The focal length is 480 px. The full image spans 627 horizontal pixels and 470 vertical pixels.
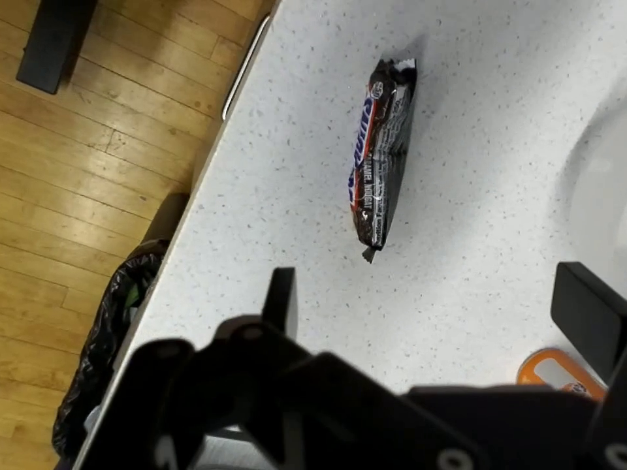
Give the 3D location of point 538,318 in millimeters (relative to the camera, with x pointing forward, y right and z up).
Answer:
(417, 200, -74)

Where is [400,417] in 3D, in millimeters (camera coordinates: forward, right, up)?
(80, 15, -31)

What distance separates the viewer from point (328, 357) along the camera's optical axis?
10.0 cm

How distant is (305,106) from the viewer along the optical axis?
30.9 centimetres

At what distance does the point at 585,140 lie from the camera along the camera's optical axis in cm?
36.6

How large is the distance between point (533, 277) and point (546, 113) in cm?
13.6

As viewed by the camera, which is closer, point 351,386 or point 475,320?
point 351,386

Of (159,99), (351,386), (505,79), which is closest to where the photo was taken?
(351,386)

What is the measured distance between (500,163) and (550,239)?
8.7 cm

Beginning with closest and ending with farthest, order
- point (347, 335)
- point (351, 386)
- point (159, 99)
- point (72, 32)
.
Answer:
point (351, 386)
point (347, 335)
point (72, 32)
point (159, 99)

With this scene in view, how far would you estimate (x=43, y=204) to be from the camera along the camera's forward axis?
114.8cm

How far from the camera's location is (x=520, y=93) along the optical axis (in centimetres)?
34.2

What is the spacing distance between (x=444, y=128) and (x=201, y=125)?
89.5cm

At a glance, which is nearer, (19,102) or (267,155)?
(267,155)

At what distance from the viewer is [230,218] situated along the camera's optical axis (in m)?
0.324

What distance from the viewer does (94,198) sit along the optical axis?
1.160 metres

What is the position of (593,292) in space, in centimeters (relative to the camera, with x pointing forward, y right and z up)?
(13.4, 8.0, -1.6)

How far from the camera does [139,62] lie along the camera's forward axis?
106.9 centimetres

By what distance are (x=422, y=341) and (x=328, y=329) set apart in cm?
8.5

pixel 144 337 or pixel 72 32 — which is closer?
pixel 144 337

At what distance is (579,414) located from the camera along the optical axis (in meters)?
0.088

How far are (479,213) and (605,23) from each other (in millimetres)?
162

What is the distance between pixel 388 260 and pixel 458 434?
29.2 cm
